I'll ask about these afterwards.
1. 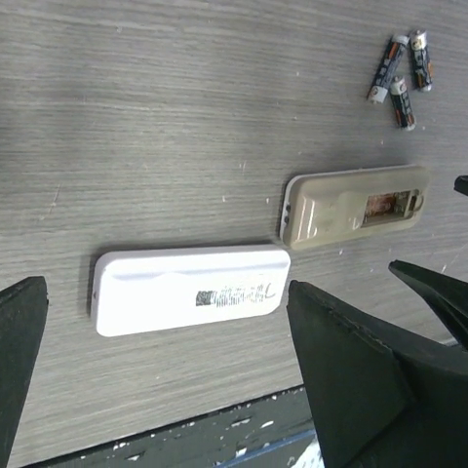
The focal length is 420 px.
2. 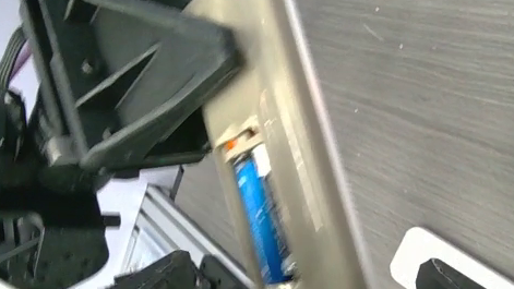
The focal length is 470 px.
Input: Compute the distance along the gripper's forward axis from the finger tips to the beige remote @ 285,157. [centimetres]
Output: about 2 cm
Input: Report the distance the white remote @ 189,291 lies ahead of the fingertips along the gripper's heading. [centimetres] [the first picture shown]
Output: about 5 cm
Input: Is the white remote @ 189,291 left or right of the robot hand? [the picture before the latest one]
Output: right
